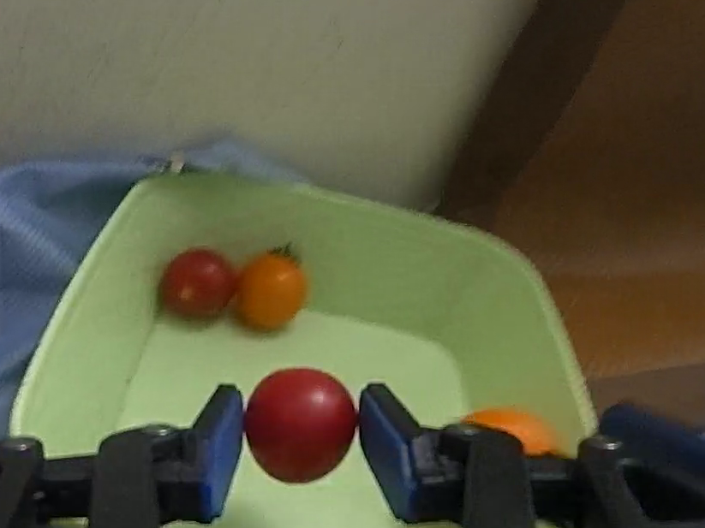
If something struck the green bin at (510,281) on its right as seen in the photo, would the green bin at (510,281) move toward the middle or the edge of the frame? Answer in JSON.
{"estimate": "the middle"}
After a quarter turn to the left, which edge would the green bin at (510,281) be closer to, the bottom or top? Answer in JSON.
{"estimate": "top"}
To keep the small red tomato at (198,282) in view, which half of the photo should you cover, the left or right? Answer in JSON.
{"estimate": "right"}
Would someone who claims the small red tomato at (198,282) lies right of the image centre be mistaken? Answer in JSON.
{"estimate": "yes"}
